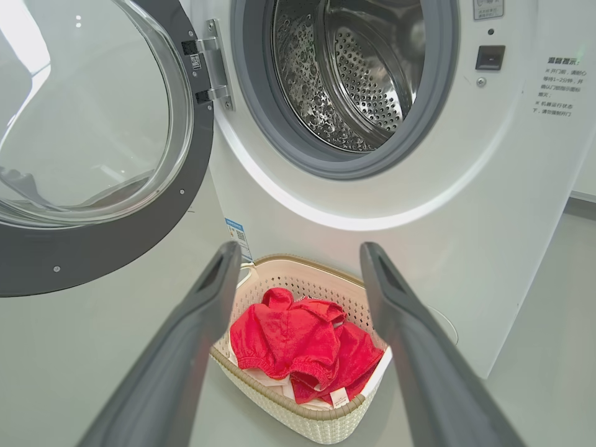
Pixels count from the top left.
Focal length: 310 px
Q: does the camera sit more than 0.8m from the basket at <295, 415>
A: Nope.
